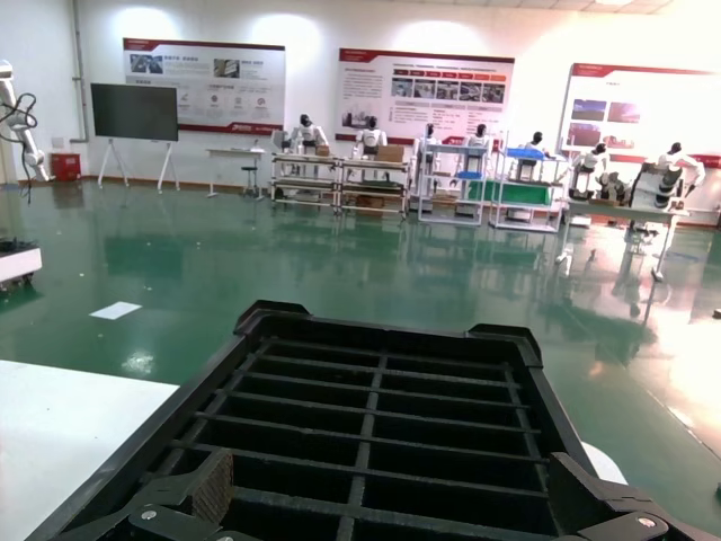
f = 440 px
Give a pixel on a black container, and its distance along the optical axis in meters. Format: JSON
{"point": [372, 440], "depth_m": 0.4}

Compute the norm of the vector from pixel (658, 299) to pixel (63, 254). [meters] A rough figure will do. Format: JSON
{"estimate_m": 4.9}

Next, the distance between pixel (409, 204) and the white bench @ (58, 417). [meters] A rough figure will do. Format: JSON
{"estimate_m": 5.9}

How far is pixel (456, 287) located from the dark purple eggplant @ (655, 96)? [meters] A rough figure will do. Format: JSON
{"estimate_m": null}

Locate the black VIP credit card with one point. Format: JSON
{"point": null}

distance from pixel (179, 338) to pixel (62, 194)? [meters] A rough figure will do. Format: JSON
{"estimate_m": 5.1}

